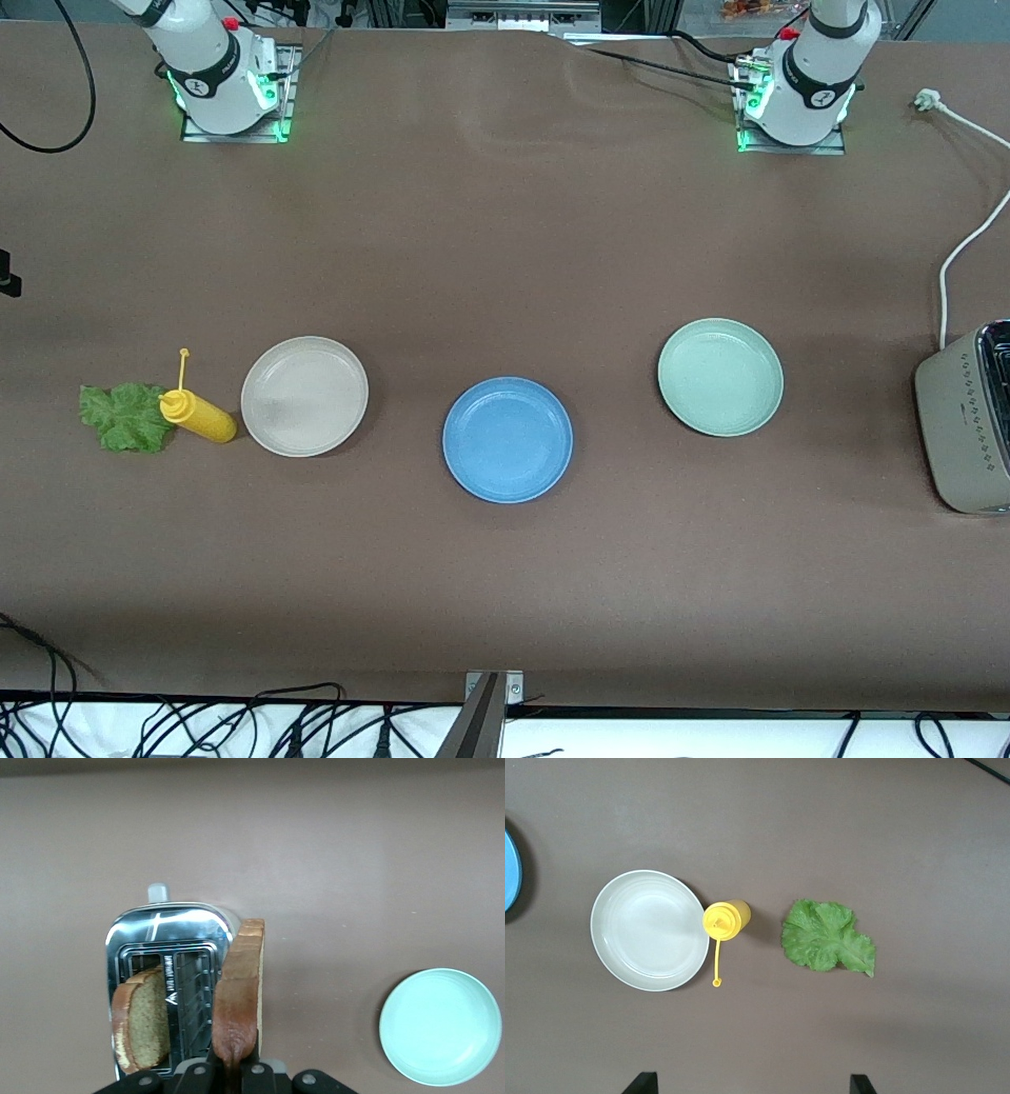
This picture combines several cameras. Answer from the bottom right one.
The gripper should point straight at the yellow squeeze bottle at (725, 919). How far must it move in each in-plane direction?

Left by 1.9in / up by 3.3in

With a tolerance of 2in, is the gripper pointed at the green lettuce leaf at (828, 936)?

Nope

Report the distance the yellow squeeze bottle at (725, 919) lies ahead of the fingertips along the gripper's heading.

9.3in

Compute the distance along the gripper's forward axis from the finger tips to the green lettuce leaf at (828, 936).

14.6in

